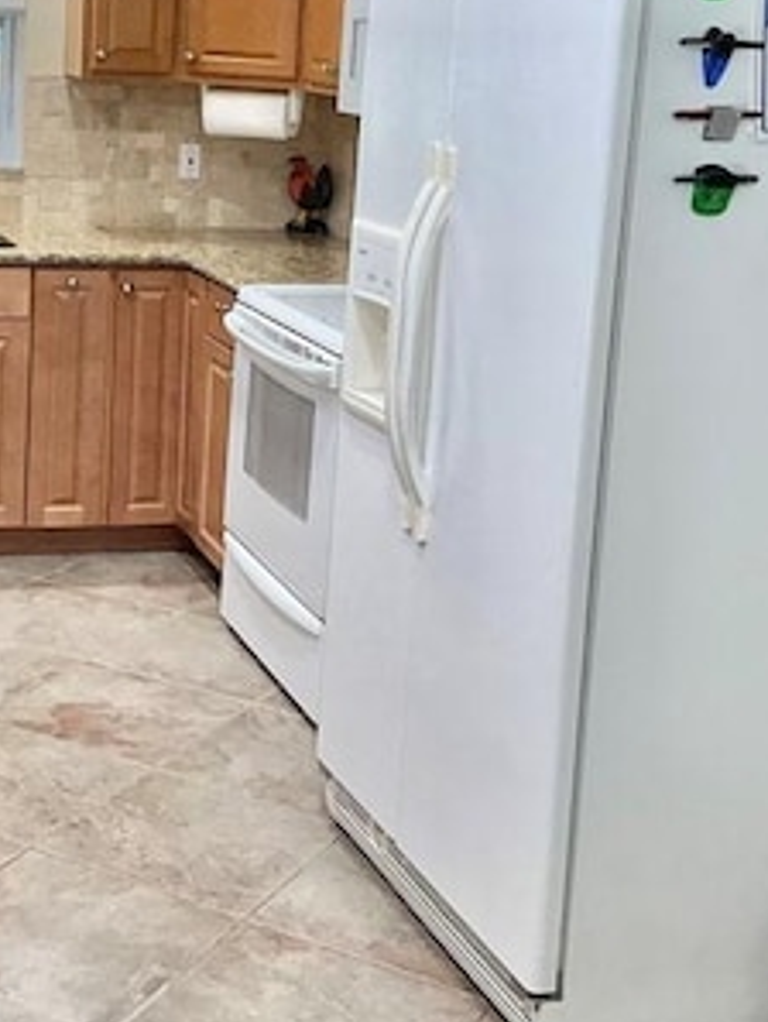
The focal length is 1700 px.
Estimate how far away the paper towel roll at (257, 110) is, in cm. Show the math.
Opposite edges: (199, 112), (302, 116)
True size ≈ 30.9 cm
Apparent size = √((302 − 199)² + (116 − 112)²) = 103 px
Depth = focal length × true size ÷ apparent size = 1700 × 30.9 ÷ 103 = 510.0 cm
